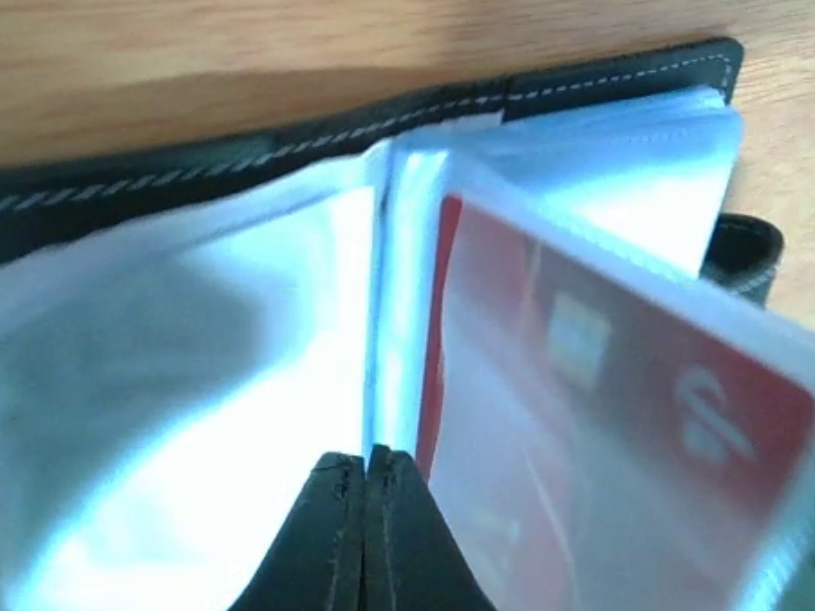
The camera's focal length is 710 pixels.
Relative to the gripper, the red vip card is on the right.
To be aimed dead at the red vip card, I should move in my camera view up.
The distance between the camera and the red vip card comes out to 84 mm.
